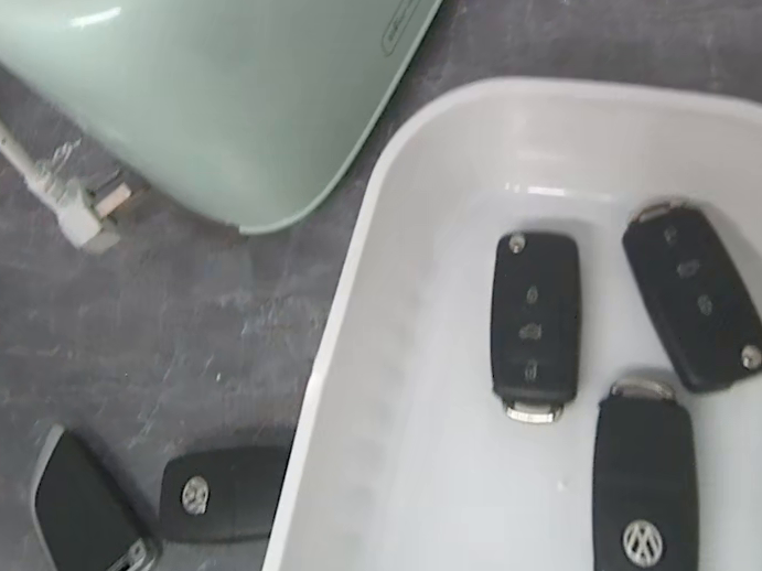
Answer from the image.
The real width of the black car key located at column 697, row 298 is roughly 3.5 centimetres.
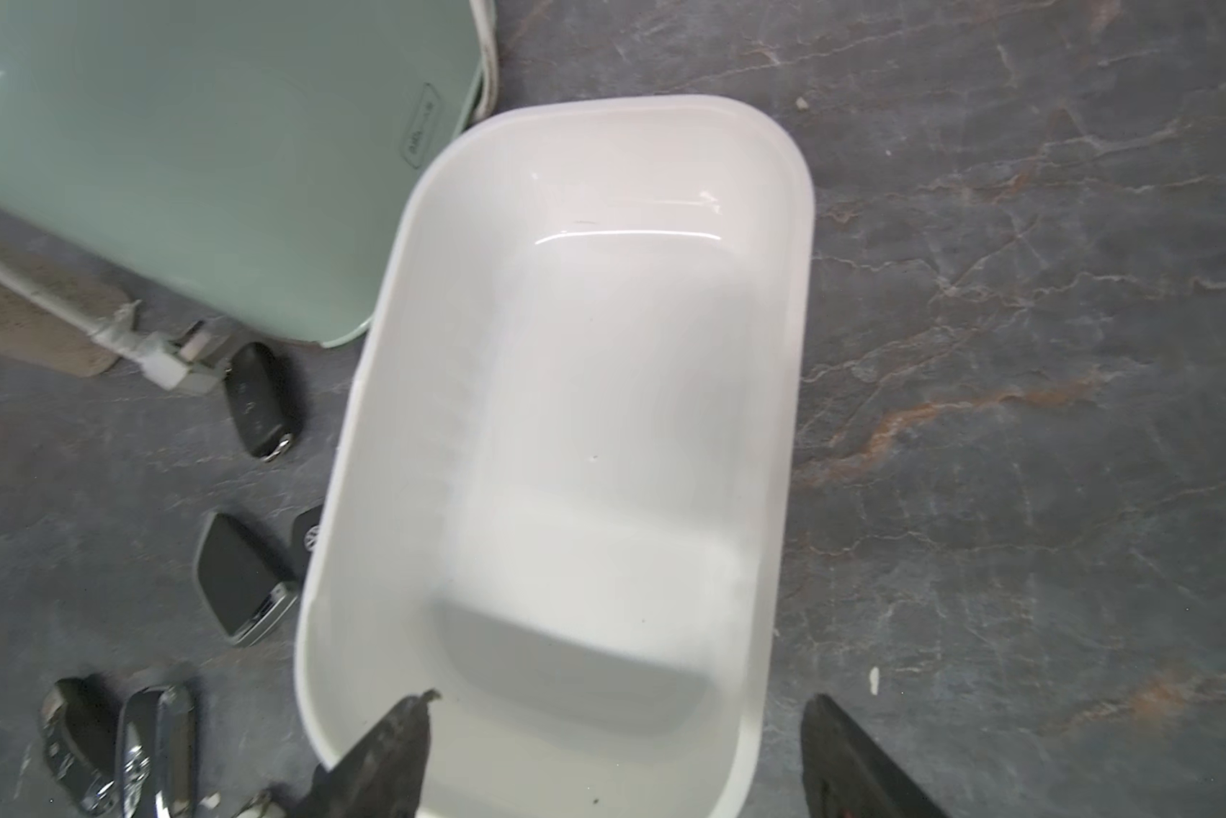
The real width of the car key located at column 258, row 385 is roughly 3.7 centimetres.
